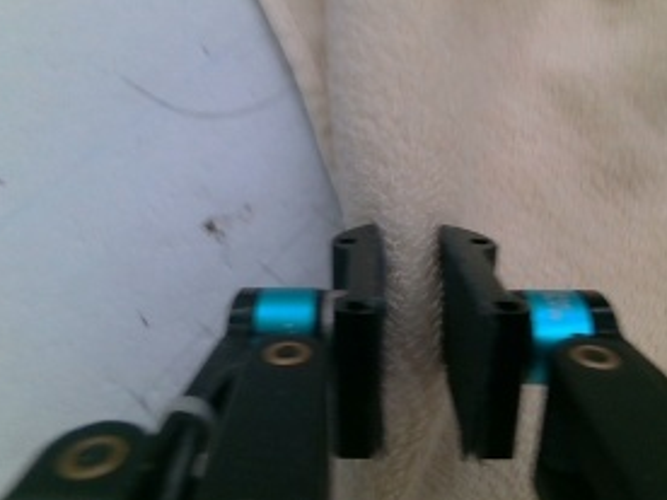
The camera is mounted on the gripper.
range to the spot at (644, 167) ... 0.12 m
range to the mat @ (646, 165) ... 0.12 m
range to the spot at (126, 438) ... 0.06 m
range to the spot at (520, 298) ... 0.08 m
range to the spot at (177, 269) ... 0.12 m
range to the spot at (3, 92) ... 0.15 m
